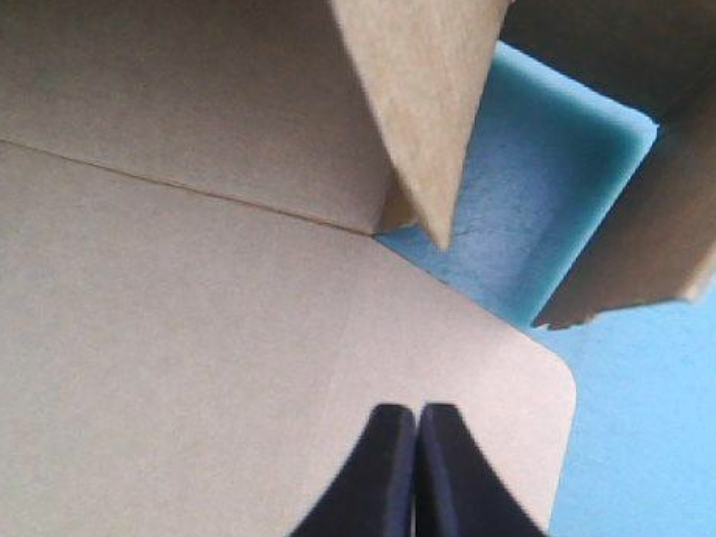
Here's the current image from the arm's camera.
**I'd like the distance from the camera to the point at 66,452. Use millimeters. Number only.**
319

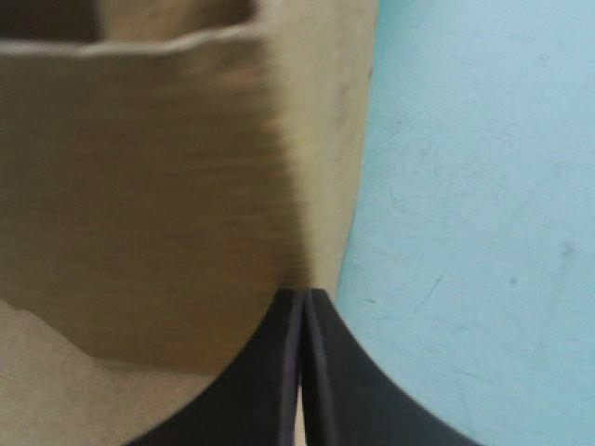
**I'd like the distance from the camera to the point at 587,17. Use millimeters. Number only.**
339

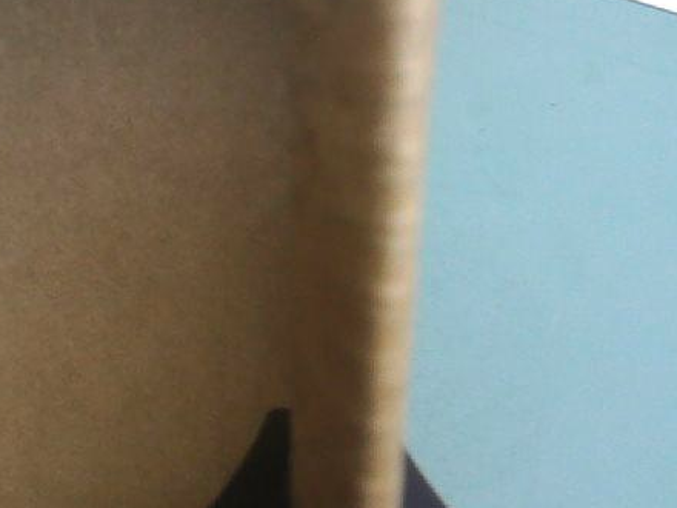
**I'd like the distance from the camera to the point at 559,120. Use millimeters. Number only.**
507

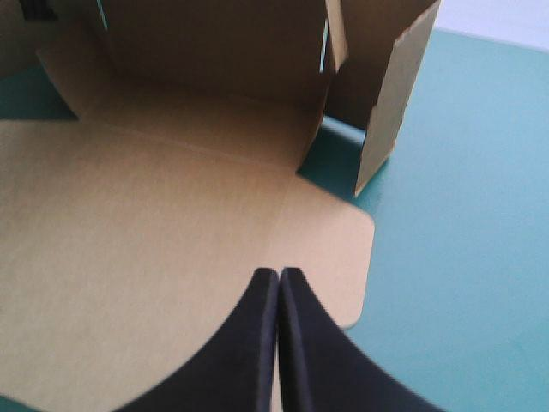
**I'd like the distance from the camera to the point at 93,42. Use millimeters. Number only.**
529

